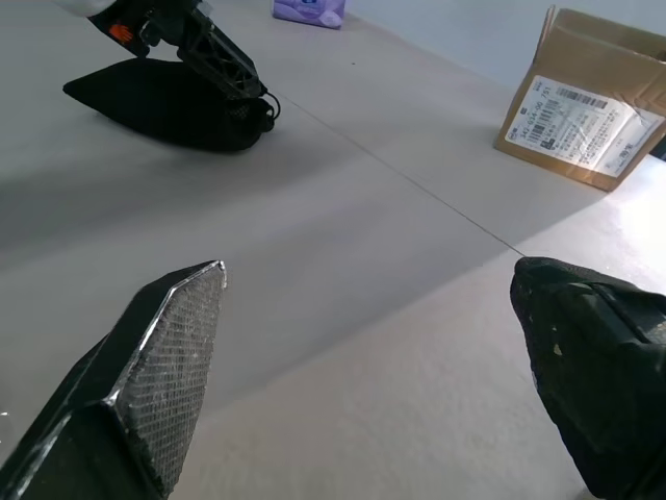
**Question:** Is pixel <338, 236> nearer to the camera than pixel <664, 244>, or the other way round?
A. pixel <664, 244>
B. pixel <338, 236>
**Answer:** B

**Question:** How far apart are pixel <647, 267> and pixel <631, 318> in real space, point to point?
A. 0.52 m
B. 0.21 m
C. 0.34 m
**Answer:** C

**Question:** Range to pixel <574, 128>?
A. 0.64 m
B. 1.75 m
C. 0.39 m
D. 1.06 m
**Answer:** C

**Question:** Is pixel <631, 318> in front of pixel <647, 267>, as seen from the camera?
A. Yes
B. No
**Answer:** A

